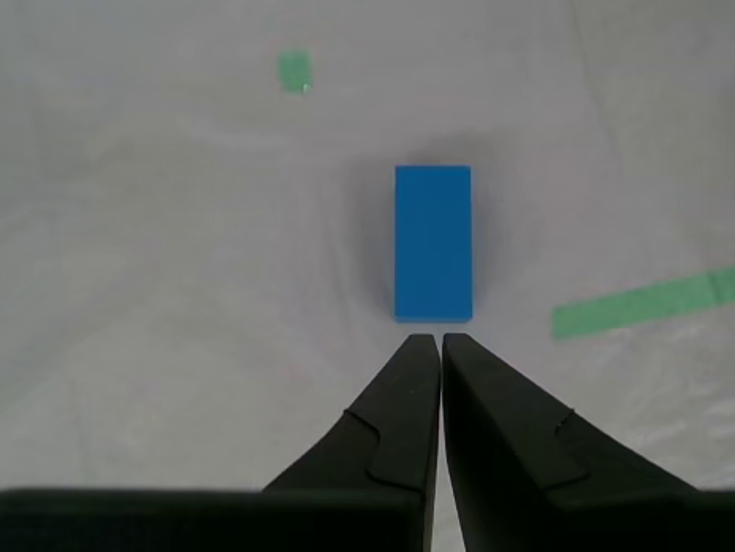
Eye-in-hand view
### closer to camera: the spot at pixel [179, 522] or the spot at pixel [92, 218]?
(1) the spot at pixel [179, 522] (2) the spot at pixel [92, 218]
(1) the spot at pixel [179, 522]

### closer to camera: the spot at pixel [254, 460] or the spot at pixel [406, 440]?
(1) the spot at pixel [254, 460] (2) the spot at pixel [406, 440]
(2) the spot at pixel [406, 440]

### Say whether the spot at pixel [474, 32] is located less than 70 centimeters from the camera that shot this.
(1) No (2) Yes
(2) Yes

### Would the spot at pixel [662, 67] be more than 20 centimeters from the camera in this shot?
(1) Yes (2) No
(1) Yes

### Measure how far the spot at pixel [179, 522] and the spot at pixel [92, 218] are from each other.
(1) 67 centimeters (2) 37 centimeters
(2) 37 centimeters

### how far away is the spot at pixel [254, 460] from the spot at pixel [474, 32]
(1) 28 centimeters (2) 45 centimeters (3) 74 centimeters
(1) 28 centimeters

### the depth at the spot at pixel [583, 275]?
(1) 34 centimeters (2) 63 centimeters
(1) 34 centimeters

